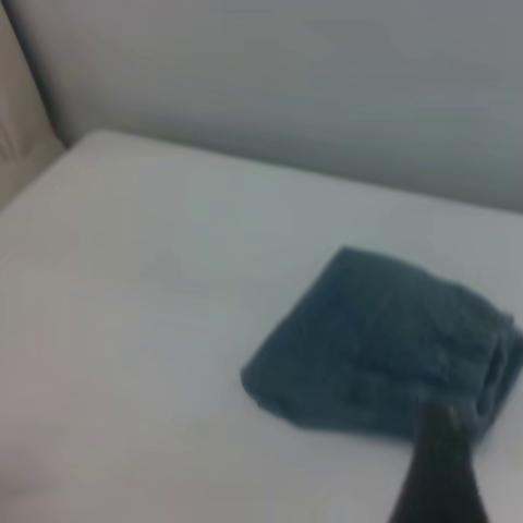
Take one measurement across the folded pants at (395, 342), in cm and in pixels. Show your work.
Real size: about 19.7 cm
Edges: (351, 431), (430, 274)
Apparent size = sqrt((430 - 351)^2 + (431 - 274)^2) = 176 px
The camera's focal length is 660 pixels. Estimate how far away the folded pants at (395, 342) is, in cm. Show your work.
Depth = focal length * real size / apparent size = 660 * 19.7 / 176 = 73.9 cm
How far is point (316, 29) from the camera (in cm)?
89.2
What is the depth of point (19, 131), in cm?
110.5
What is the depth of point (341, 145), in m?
1.024
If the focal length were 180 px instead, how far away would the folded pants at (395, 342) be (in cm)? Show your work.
Depth = focal length * real size / apparent size = 180 * 19.7 / 176 = 20.1 cm
